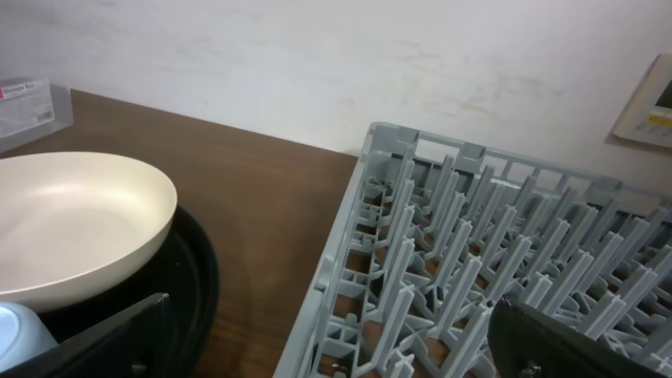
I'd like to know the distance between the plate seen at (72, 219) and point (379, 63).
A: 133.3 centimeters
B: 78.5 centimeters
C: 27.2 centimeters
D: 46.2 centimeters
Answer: D
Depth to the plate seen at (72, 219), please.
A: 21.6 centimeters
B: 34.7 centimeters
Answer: B
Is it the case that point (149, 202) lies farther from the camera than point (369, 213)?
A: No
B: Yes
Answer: A
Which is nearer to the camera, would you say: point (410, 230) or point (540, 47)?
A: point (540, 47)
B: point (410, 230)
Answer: B
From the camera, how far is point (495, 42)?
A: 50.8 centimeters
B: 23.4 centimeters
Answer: A
